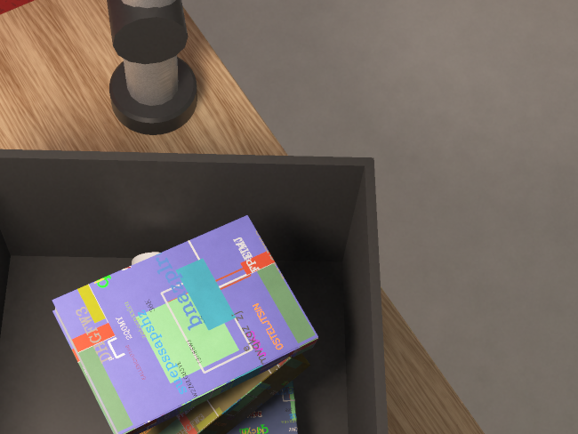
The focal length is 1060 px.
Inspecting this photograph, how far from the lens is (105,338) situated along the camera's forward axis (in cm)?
96.8

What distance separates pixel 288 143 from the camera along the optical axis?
213.3cm

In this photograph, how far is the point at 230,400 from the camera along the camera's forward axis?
1019 mm

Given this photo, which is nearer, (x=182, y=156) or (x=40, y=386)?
(x=182, y=156)

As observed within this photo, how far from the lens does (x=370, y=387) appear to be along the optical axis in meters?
0.967

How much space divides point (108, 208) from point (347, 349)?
0.984 ft

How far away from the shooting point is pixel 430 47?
2266mm

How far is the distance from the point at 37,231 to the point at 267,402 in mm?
313

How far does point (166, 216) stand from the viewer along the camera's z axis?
3.716 feet

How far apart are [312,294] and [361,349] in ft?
0.603

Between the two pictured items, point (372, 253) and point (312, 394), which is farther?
point (312, 394)

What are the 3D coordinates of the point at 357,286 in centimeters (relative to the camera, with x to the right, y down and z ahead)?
(7.0, 7.1, 107.8)

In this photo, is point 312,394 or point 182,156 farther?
point 312,394

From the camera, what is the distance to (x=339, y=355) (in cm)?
117.9

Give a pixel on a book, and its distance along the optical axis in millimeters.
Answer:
[182,326], 986 millimeters

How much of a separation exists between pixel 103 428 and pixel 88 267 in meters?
0.191

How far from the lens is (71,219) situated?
1.136m

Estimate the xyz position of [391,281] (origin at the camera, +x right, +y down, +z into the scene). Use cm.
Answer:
(19.3, 12.1, 200.2)
